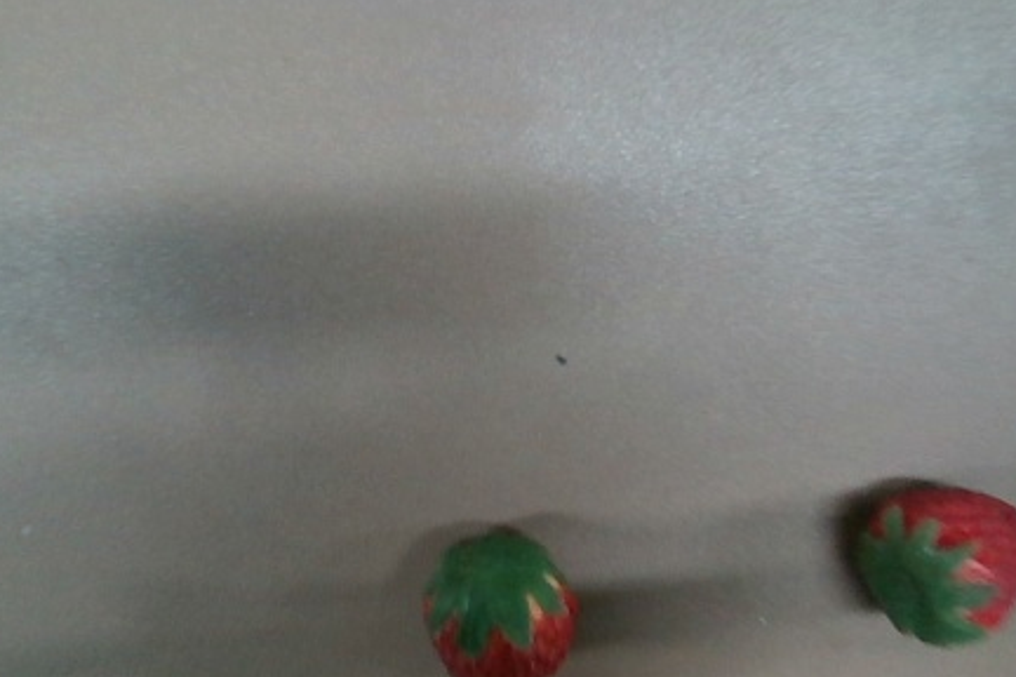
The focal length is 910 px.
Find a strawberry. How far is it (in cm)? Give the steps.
Pixel: (502, 612)
Edges: (437, 652), (558, 575)
Apparent span = sqrt((558 - 437)**2 + (652 - 575)**2) = 143 px
Actual span ~ 2.8 cm
Depth = focal length * actual span / apparent span = 910 * 2.8 / 143 = 17.8 cm
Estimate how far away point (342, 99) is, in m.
0.182
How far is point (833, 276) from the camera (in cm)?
18.8
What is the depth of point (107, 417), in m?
0.194
